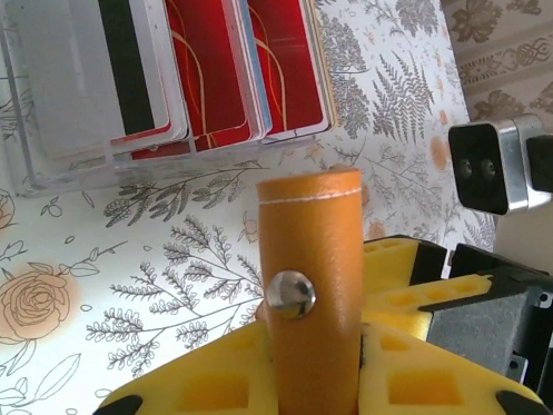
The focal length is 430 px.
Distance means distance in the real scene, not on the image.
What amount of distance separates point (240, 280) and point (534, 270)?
0.15 meters

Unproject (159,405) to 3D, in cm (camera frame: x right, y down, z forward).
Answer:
(-1.6, 2.8, 6.3)

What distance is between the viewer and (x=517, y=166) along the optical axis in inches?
6.68

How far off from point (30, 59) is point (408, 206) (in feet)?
1.09

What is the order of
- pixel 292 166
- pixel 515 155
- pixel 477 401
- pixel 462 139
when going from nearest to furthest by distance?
pixel 477 401
pixel 515 155
pixel 462 139
pixel 292 166

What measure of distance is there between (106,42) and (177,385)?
147 millimetres

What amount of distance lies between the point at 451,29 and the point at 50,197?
62.1 cm

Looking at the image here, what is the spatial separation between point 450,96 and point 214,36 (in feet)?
1.44

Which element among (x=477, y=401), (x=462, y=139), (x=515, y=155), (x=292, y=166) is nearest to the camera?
(x=477, y=401)

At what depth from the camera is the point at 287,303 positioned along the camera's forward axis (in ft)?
0.22

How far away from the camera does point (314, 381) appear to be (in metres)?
0.07

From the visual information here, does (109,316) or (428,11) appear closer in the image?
(109,316)

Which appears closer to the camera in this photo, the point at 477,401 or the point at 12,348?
the point at 477,401

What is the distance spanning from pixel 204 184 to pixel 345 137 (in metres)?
0.15

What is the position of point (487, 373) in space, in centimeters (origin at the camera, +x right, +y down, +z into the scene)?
(3.3, 2.6, 6.6)

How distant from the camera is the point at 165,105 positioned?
17.0 cm

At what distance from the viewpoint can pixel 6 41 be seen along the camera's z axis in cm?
18.0

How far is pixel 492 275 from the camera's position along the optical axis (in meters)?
0.16

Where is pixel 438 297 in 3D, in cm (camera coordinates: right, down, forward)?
(5.5, 3.1, 14.5)

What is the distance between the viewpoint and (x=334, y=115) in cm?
20.9

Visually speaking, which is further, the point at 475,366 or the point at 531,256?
the point at 531,256

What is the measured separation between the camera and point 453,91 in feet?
1.78

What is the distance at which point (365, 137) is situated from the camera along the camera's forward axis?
14.68 inches
